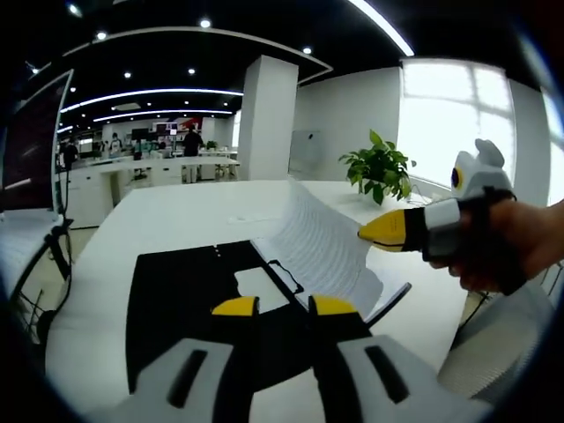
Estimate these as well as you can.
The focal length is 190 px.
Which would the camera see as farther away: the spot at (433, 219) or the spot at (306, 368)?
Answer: the spot at (306, 368)
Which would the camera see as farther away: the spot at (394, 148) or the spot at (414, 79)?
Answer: the spot at (414, 79)
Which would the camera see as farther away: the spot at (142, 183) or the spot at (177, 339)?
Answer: the spot at (142, 183)
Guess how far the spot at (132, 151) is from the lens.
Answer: around 149.2 in
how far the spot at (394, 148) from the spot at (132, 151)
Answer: around 233.2 in
